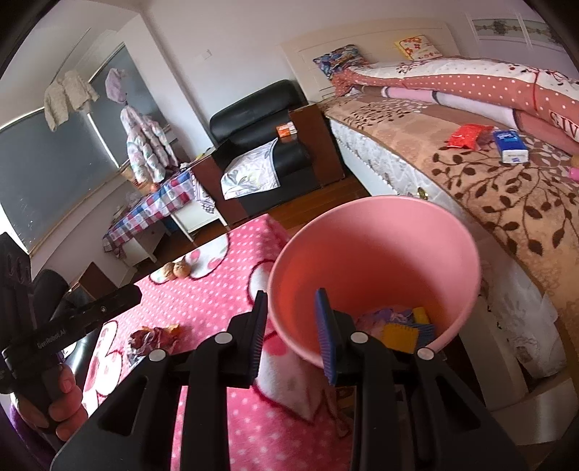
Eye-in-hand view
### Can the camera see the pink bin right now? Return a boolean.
true

